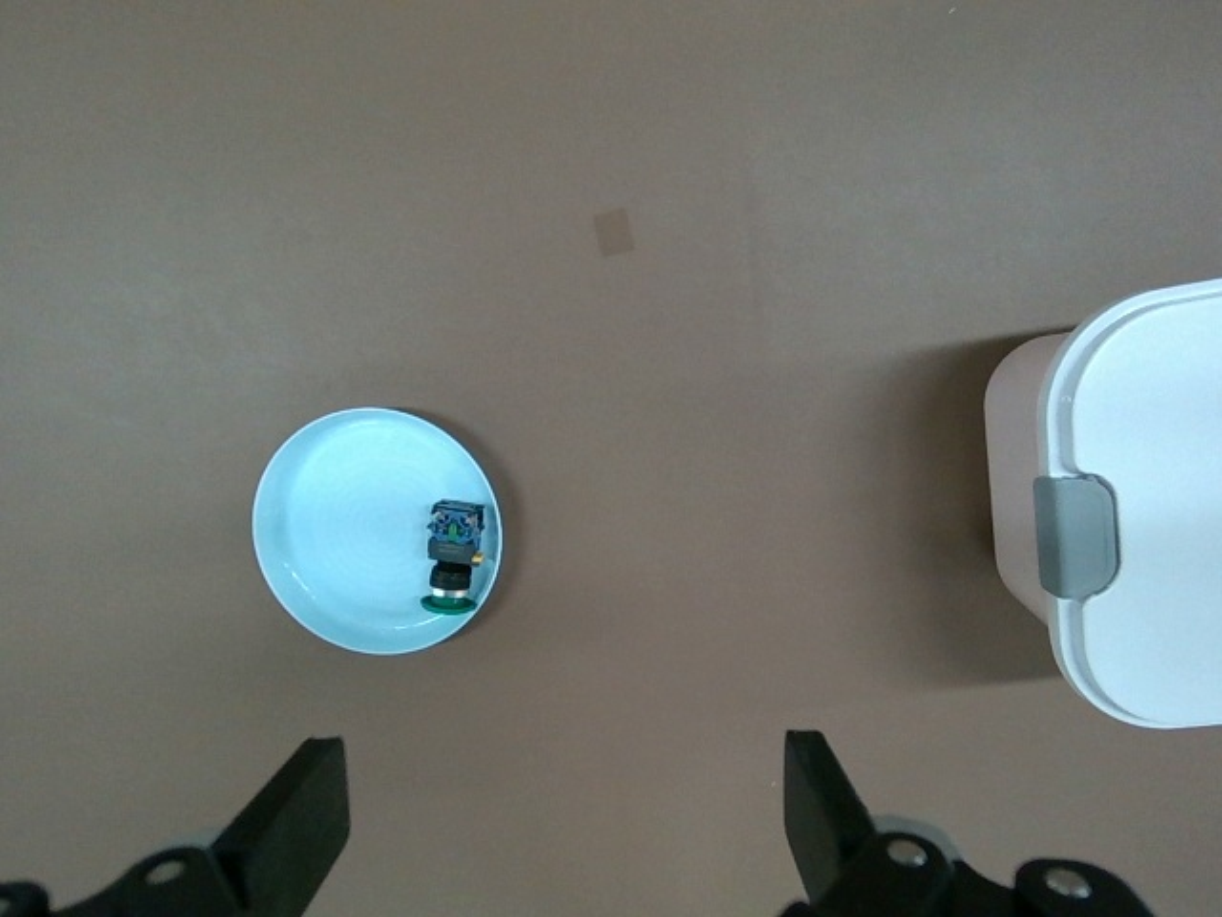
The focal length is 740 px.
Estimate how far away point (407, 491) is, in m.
0.55
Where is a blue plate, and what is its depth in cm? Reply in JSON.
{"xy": [337, 526], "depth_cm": 55.3}
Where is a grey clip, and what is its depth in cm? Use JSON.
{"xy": [1075, 537], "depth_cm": 37.9}
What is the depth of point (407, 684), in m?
0.57
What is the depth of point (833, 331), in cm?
51.7
